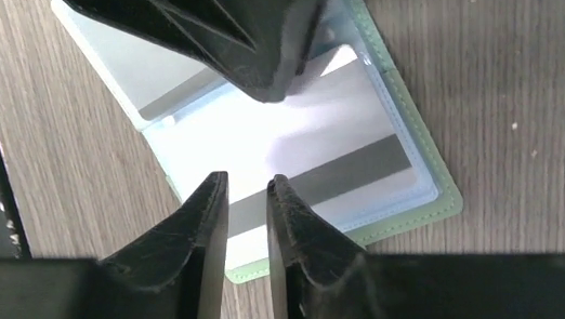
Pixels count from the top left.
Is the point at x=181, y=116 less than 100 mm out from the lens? No
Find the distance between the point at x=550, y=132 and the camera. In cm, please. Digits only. 16
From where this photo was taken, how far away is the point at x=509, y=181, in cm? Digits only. 17
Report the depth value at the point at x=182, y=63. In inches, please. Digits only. 7
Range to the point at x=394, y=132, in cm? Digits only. 16
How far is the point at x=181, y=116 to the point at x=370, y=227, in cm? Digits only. 8
